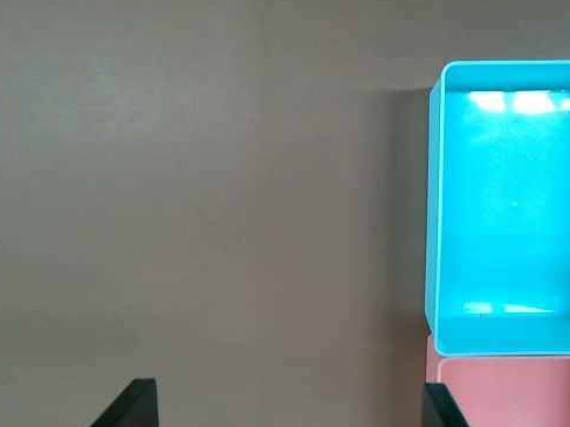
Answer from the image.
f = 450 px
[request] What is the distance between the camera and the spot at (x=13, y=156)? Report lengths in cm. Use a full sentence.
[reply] The spot at (x=13, y=156) lies at roughly 61.9 centimeters from the camera.
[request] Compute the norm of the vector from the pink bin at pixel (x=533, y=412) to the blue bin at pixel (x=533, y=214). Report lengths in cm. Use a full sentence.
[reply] Between the pink bin at pixel (x=533, y=412) and the blue bin at pixel (x=533, y=214), the distance is 27.6 centimeters.
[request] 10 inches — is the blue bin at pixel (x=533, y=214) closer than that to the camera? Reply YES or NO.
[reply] NO.
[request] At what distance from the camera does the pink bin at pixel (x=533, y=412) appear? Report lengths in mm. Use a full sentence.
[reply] Along the camera's viewing axis, the pink bin at pixel (x=533, y=412) is 587 millimeters out.
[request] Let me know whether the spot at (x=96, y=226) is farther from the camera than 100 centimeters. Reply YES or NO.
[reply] NO.
